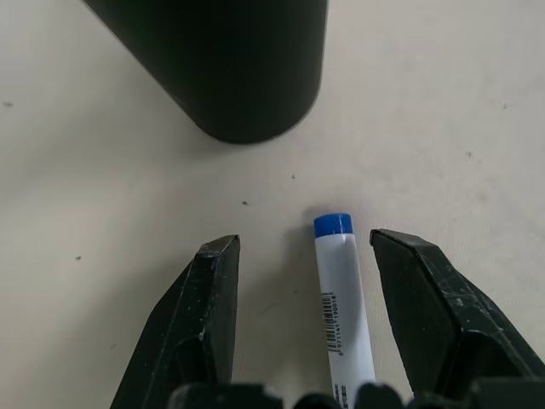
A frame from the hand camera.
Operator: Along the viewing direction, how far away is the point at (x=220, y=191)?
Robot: ~13.5 cm
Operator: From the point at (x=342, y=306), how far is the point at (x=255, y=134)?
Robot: ~7.0 cm
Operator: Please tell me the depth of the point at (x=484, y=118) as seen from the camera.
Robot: ~12.9 cm
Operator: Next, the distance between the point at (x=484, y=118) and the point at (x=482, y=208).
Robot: ~3.7 cm
